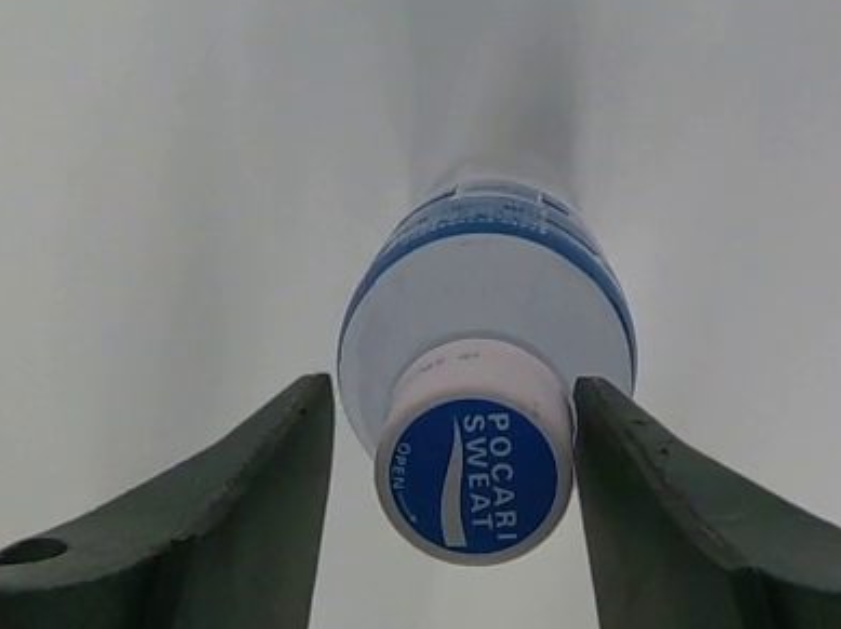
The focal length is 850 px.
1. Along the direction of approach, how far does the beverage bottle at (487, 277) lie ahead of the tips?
About 0.019 meters.
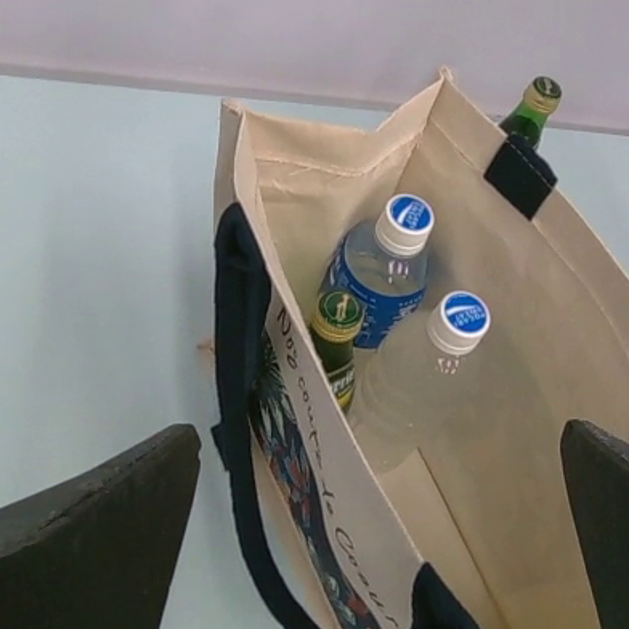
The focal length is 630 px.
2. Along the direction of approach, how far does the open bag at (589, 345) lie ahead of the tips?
About 0.146 meters.
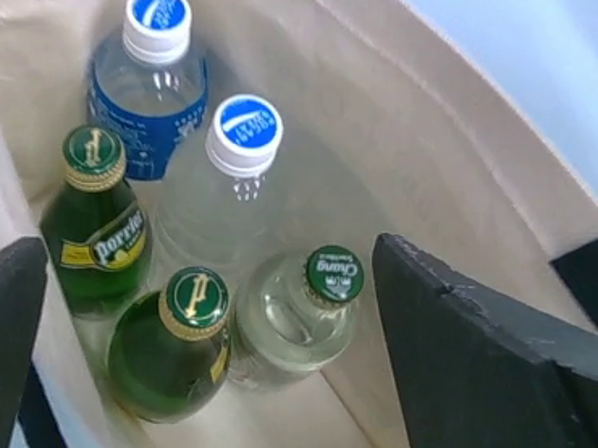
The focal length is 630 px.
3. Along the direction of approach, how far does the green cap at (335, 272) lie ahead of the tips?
About 0.063 meters.
